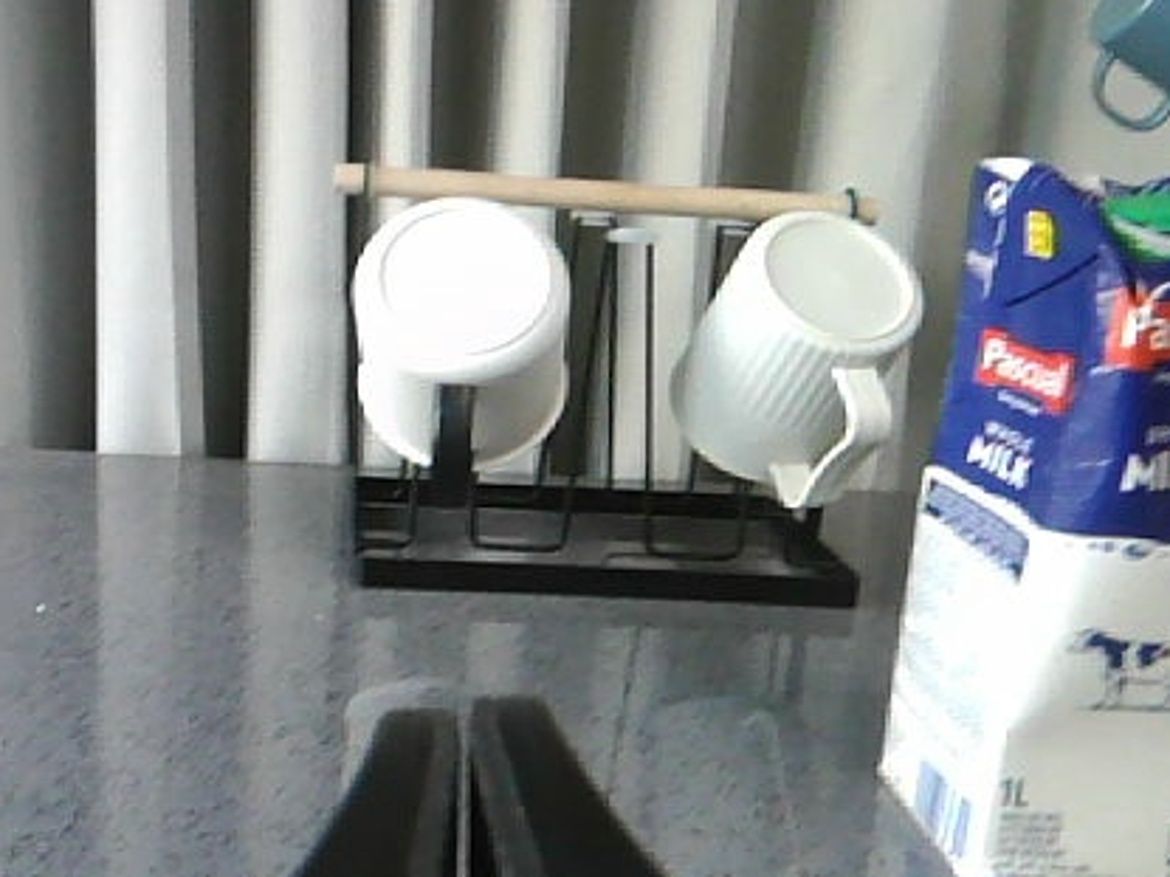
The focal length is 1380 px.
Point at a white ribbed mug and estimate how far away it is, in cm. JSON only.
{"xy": [779, 393], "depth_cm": 56.4}
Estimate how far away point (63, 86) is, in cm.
75.6
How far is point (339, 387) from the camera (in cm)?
77.4
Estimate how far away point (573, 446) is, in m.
0.762
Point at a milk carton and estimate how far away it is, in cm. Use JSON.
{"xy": [1098, 528], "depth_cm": 36.1}
